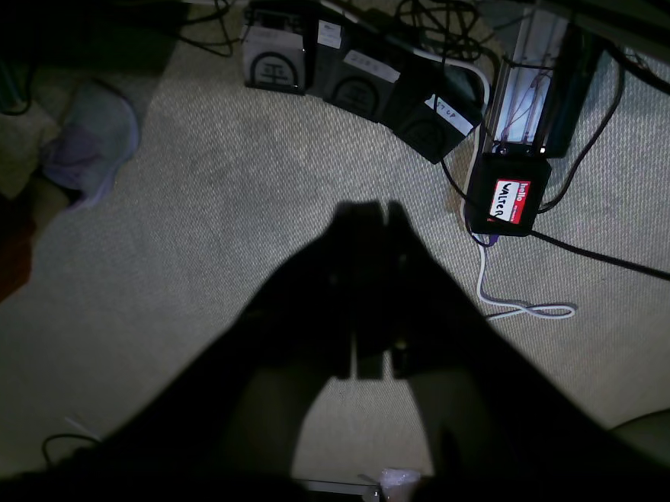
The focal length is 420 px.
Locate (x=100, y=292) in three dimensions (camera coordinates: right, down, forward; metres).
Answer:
(-0.490, 0.087, 0.905)

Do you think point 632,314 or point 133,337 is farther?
point 133,337

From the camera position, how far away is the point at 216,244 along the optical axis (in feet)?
2.55

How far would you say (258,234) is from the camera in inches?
29.37

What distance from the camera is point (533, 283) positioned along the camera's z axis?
0.75 m

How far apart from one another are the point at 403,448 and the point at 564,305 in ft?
1.77

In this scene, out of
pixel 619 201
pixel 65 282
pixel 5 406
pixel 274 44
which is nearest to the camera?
pixel 274 44

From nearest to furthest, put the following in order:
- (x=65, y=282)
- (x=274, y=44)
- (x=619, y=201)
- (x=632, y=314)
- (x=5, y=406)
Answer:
(x=274, y=44) < (x=619, y=201) < (x=632, y=314) < (x=65, y=282) < (x=5, y=406)

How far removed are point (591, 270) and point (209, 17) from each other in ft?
2.37

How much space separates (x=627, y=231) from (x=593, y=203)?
84 millimetres

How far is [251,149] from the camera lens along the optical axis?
0.66 metres

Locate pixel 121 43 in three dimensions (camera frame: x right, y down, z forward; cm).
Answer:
(-29.5, -28.9, 59.6)

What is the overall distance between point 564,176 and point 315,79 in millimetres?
404

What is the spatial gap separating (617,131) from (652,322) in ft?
1.35

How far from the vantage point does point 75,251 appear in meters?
0.84

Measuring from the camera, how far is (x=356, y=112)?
0.57 meters

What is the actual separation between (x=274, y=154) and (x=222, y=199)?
0.13 m

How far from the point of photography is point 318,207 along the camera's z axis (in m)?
0.69

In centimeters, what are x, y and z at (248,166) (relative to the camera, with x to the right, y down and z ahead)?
(-13.5, -13.5, 67.2)

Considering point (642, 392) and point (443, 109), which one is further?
point (642, 392)

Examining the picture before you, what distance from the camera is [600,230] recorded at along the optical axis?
658mm

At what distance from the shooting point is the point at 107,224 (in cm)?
79.1

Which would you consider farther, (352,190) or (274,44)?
(352,190)
